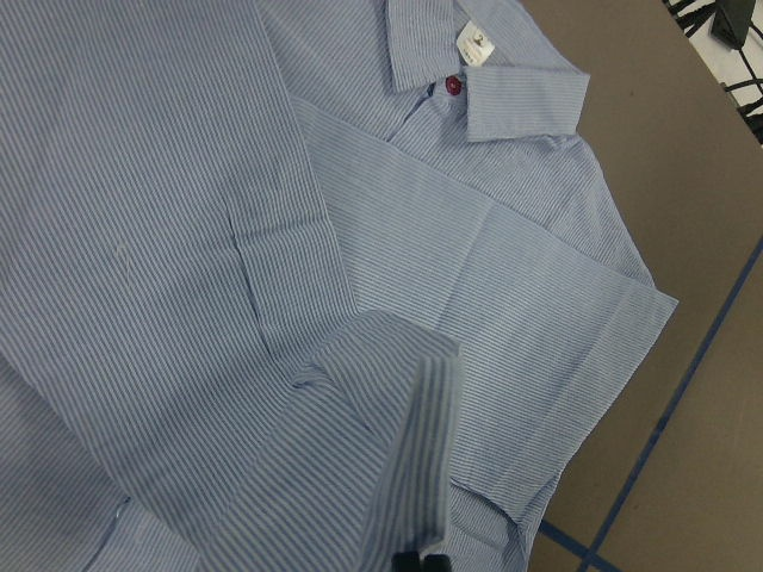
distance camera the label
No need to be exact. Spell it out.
thirty-seven centimetres
